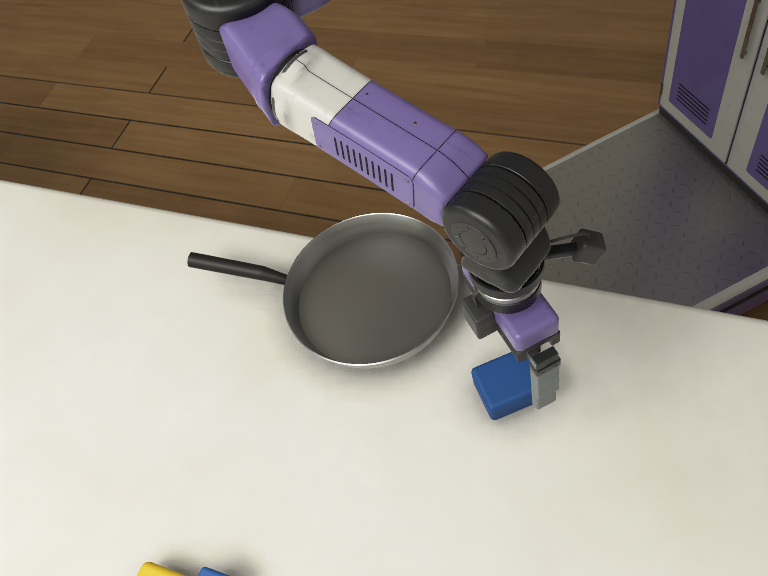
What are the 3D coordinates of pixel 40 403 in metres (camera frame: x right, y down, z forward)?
(-0.478, 0.161, 1.013)

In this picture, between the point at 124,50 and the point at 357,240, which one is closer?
the point at 357,240

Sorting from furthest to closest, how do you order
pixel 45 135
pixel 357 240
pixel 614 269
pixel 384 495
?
pixel 45 135
pixel 614 269
pixel 357 240
pixel 384 495

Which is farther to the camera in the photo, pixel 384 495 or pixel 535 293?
pixel 384 495

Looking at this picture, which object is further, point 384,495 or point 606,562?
point 384,495

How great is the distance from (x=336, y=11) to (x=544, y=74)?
2.678 ft

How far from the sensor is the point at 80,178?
235.8cm

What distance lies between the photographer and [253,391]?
957 mm

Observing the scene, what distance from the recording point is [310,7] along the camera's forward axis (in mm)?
749

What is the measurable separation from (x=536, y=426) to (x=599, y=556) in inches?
6.18

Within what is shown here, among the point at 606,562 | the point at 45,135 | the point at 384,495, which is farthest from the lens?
the point at 45,135

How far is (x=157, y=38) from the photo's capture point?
105.78 inches

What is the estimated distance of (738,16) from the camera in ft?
4.466

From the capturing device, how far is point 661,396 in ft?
2.781

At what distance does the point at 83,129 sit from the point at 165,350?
1.753 metres

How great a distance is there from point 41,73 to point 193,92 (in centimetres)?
68.2

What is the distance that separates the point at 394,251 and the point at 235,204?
1.239 meters

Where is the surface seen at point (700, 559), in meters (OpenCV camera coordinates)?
(0.326, 0.279, 0.749)

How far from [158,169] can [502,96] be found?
109.7 cm

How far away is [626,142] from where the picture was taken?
1758mm

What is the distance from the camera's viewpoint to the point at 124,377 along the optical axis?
3.311 ft

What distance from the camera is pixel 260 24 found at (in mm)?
662

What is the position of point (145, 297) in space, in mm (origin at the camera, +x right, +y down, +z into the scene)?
(-353, 14, 1078)
